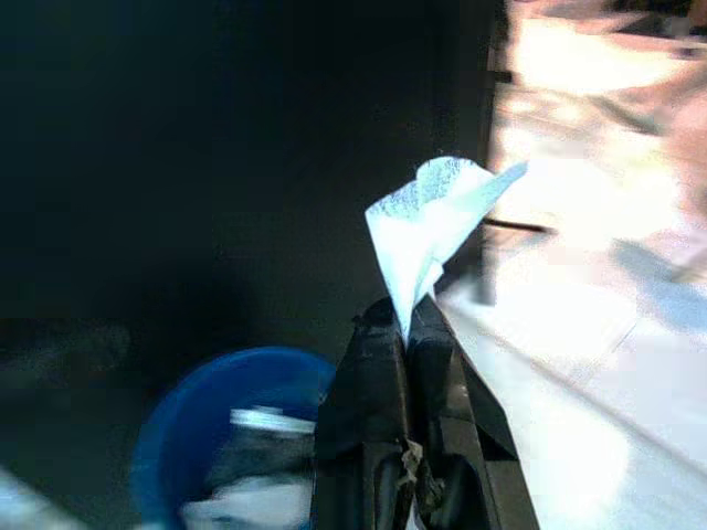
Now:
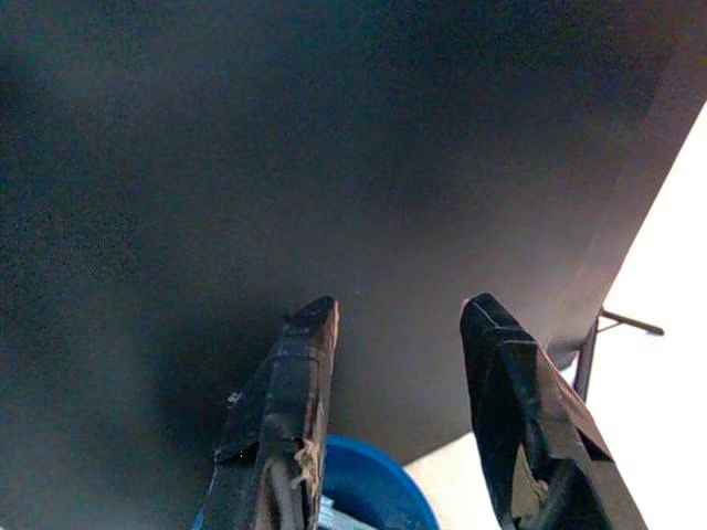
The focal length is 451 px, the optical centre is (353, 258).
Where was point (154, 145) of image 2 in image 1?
[85, 143]
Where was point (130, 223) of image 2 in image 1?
[81, 202]
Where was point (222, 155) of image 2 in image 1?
[135, 143]
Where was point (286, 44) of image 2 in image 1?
[160, 59]
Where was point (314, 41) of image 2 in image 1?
[179, 53]
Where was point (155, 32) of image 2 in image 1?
[67, 66]
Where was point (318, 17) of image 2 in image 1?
[178, 36]
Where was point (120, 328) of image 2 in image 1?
[92, 286]
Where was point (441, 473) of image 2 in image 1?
hidden
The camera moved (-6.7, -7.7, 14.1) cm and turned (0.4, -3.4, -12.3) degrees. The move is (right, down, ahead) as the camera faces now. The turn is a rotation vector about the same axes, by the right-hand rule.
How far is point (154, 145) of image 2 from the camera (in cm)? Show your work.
In image 1: (85, 143)
Lens distortion: small
Corrected for the turn = (85, 143) rotated by (-0.4, 3.4, 12.3) degrees = (149, 100)
Shift in y = 100 − 145 = -45 px
Pixels from centre = 100 − 258 = -158 px
Depth = (focal length × move down − pixels from centre × move ahead) ÷ shift = (451 × (-7.7) − (-158) × 14.1) ÷ (-45) = (-3472.7 − (-2227.8)) ÷ (-45) = -1244.9 ÷ (-45) = 27.7 cm
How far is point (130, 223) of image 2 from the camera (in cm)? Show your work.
In image 1: (81, 202)
Lens distortion: small
Corrected for the turn = (81, 202) rotated by (-0.4, 3.4, 12.3) degrees = (133, 155)
Shift in y = 155 − 223 = -68 px
Pixels from centre = 155 − 258 = -103 px
Depth = (focal length × move down − pixels from centre × move ahead) ÷ shift = (451 × (-7.7) − (-103) × 14.1) ÷ (-68) = (-3472.7 − (-1452.3)) ÷ (-68) = -2020.4 ÷ (-68) = 29.7 cm
